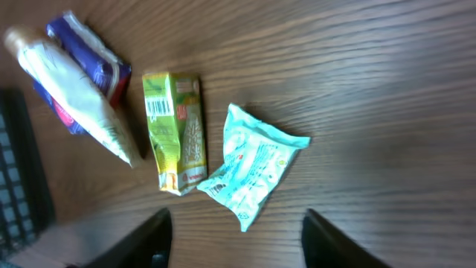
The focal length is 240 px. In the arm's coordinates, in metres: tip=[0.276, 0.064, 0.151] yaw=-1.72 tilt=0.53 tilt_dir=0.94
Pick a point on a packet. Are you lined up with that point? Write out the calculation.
Packet: at (260, 149)
Going straight down, the gripper lands at: (313, 140)
Gap right in the picture ≈ -0.044 m
Gap up in the picture ≈ -0.009 m
Picture right, in the arm's axes = (cos(yaw), sin(yaw)) = (cos(-1.72), sin(-1.72)) = (-0.149, -0.989)
Picture up, in the arm's axes = (-sin(yaw), cos(yaw)) = (0.989, -0.149)
Move = gap right × picture right + gap up × picture up = -0.044 × (-0.149, -0.989) + (-0.009) × (0.989, -0.149) = (-0.002, 0.045) m
Goal = tip + move = (0.276, 0.064) + (-0.002, 0.045) = (0.274, 0.109) m
Length of the move = √((-0.002)² + 0.045²) = 0.045 m
Lined up (within 0.02 m)? 0.045 ≥ 0.02, so no
